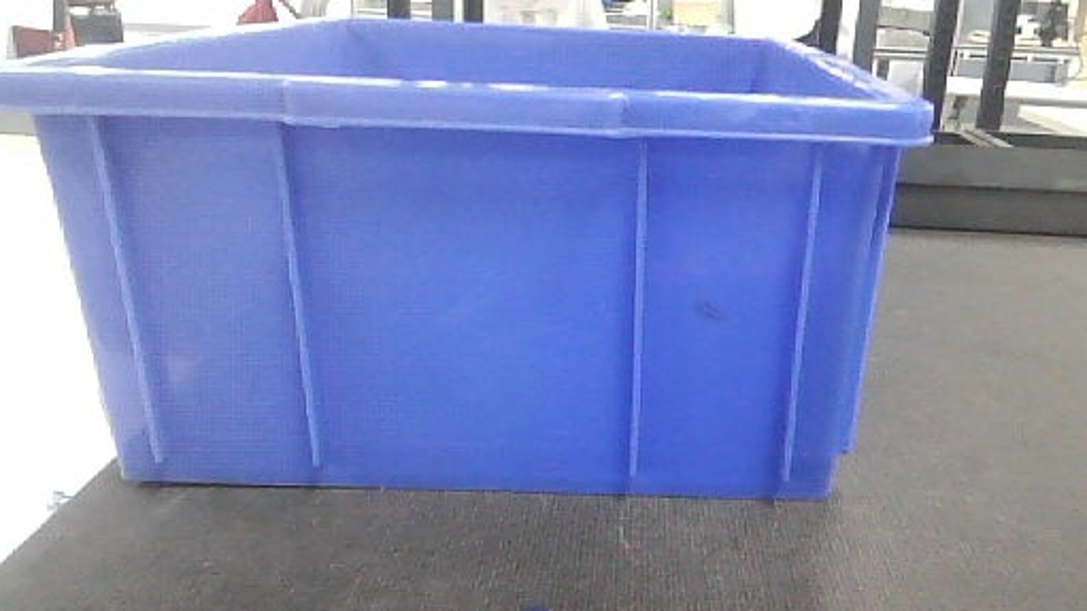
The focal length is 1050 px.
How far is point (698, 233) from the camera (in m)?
0.411
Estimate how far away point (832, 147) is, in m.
0.399
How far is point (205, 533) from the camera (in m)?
0.426
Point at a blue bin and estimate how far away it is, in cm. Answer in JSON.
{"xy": [386, 252], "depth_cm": 41.4}
